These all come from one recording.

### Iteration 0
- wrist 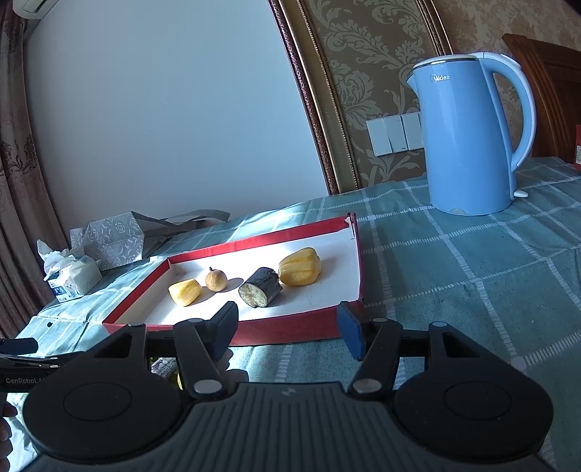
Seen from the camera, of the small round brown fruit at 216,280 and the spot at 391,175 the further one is the spot at 391,175.
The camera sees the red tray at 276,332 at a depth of 0.215 m.

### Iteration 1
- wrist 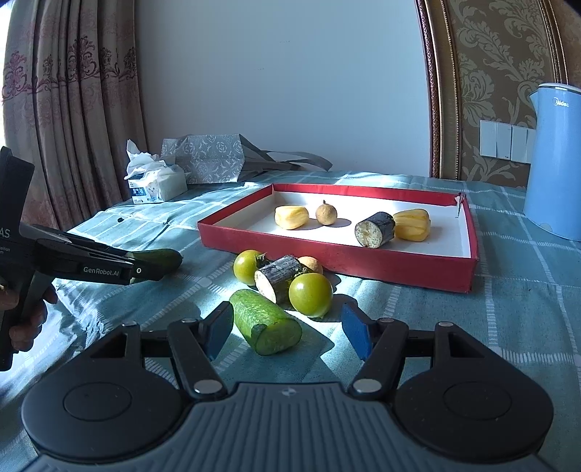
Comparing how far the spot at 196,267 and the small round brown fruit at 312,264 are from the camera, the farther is the spot at 196,267.
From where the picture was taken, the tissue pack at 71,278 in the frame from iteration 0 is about 0.474 m away.
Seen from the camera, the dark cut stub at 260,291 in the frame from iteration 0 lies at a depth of 0.271 m.
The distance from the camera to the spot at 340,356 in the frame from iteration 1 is 0.170 m.
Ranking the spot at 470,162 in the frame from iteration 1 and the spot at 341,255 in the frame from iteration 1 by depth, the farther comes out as the spot at 470,162 in the frame from iteration 1.
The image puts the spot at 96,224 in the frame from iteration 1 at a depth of 0.530 m.
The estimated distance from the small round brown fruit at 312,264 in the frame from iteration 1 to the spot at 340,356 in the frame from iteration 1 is 0.091 m.
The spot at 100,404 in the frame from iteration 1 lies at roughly 0.041 m from the camera.
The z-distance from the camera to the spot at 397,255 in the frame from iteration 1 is 0.213 m.
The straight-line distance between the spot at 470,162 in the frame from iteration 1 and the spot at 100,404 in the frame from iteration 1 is 0.734 m.
